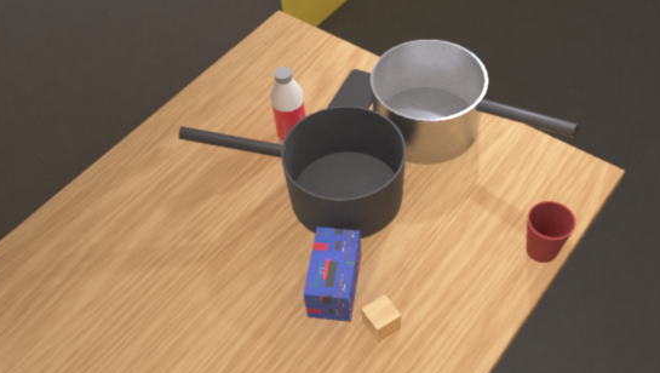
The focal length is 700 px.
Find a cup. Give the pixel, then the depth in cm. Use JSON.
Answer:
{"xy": [549, 225], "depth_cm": 110.8}

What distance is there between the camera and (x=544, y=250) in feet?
3.495

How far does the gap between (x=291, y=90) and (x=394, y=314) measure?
1.392ft

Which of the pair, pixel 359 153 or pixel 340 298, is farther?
pixel 359 153

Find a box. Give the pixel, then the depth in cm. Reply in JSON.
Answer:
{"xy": [333, 274], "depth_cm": 103.2}

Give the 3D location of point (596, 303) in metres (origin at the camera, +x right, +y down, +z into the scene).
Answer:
(0.693, 0.303, 1.796)

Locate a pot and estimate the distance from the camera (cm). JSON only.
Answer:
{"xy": [334, 167], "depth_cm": 124.9}

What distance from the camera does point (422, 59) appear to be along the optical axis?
1.308 metres

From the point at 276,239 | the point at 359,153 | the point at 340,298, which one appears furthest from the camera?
the point at 359,153

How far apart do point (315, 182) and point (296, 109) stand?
13.0 centimetres

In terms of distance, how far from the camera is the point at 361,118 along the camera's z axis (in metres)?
1.197

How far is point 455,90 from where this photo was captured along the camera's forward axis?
133.3 cm

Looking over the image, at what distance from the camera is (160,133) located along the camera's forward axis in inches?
52.53

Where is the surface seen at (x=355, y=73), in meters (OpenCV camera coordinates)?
(0.050, -0.222, 1.390)

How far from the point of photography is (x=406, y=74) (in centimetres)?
132.8

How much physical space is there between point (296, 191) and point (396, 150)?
19.5 cm

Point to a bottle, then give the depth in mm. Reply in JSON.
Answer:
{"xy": [286, 102], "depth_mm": 1203}

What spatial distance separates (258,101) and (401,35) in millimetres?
1246

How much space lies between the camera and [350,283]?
3.346 ft

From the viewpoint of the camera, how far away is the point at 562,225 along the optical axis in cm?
108.7
